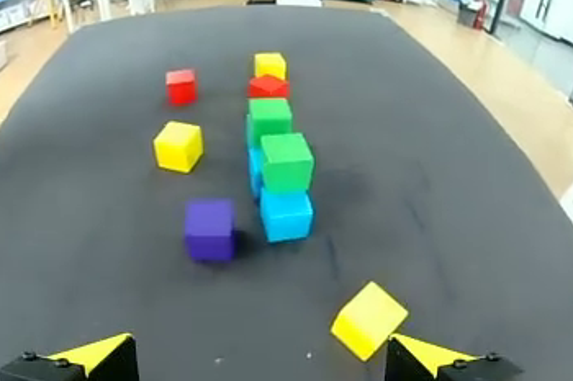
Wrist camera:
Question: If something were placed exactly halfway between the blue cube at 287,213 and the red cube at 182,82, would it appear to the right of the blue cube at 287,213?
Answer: No

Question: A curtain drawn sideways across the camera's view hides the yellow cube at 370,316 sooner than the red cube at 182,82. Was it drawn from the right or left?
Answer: Right

